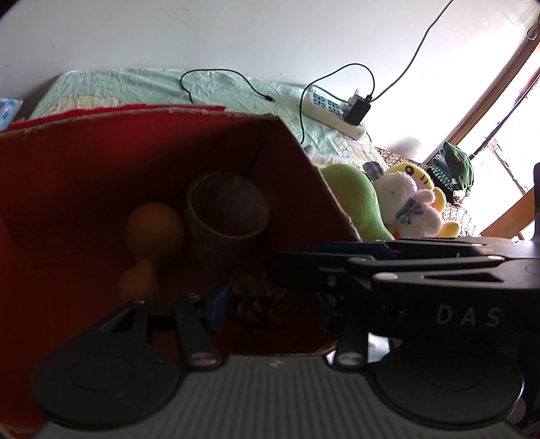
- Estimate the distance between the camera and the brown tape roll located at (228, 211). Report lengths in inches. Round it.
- About 11 inches.
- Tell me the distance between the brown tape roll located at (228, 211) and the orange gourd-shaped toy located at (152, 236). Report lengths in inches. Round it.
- About 4 inches.
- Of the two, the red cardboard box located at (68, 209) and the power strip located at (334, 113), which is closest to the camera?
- The red cardboard box.
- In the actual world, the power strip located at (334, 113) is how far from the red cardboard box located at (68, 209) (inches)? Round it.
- About 22 inches.
